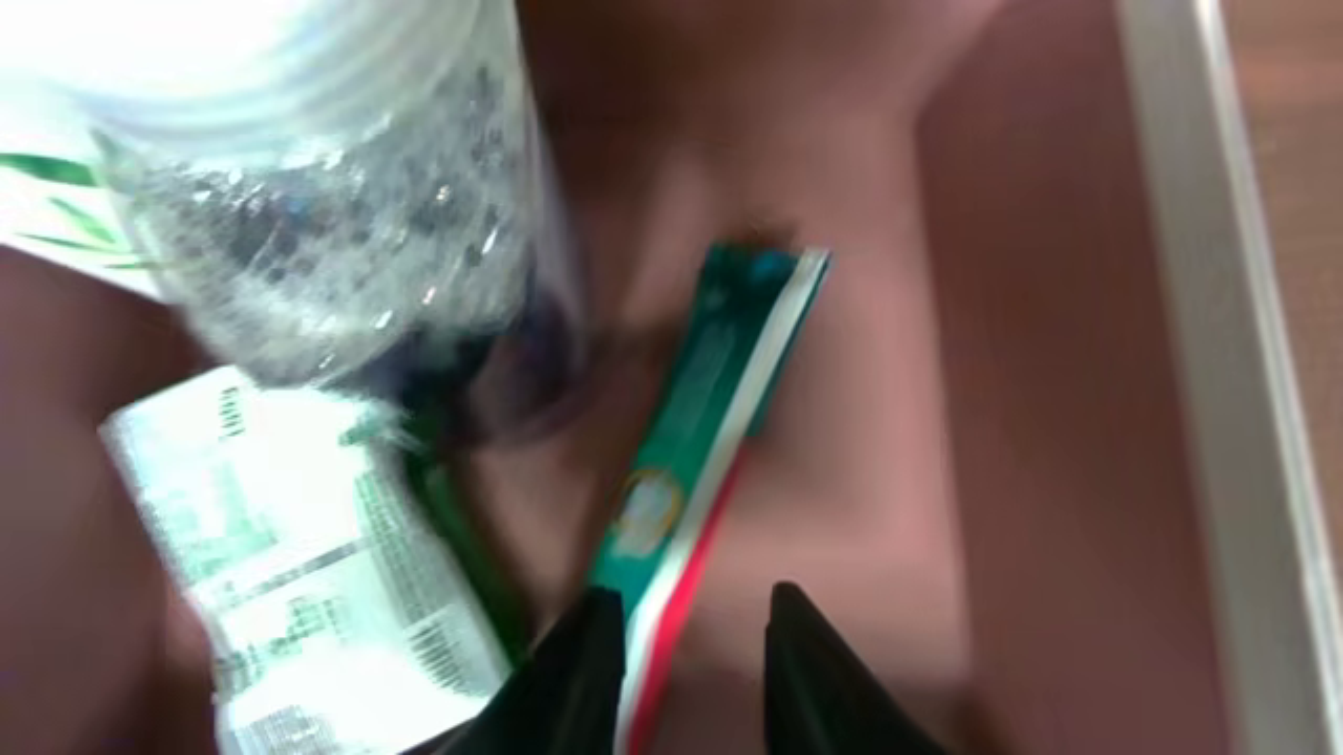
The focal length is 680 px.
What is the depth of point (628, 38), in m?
0.14
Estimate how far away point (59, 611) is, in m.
0.13
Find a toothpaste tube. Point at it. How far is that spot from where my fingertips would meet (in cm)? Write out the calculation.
Where the fingertips would meet: pixel (670, 620), depth ≈ 9.5 cm
Toothpaste tube: pixel (758, 282), depth ≈ 15.2 cm
Forward = object depth - fingertip depth = 15.2 - 9.5 = 5.7 cm
Right of the fingertips ≈ 1.9 cm
Down from the fingertips ≈ -5.5 cm
Total distance = √(forward² + right² + down²) = √(5.7² + 1.9² + (-5.5)²) = 8.1 cm
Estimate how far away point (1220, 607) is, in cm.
9.1
